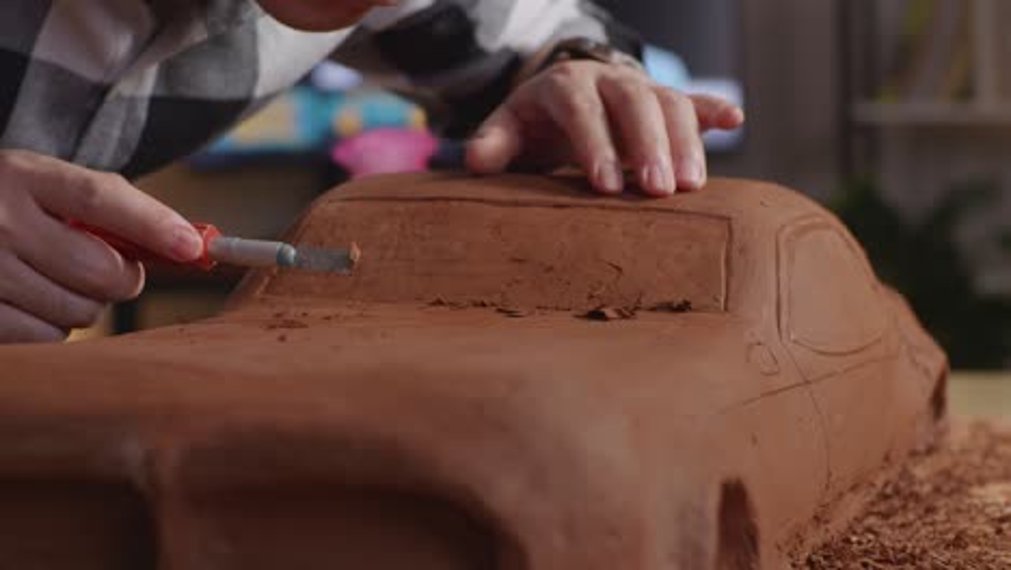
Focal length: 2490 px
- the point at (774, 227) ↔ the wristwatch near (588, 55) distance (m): 0.29
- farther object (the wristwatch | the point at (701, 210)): wristwatch
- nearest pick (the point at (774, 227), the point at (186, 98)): point at (774, 227)
